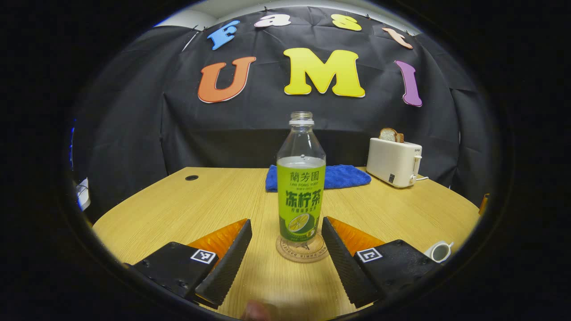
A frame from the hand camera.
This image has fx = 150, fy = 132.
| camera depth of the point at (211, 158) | 0.577 m |
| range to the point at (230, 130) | 0.527 m |
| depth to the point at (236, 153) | 0.562 m |
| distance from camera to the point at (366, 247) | 0.079 m |
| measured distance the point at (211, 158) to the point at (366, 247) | 0.639 m |
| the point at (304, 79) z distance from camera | 0.455 m |
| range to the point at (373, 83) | 0.425 m |
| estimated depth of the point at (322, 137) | 0.495 m |
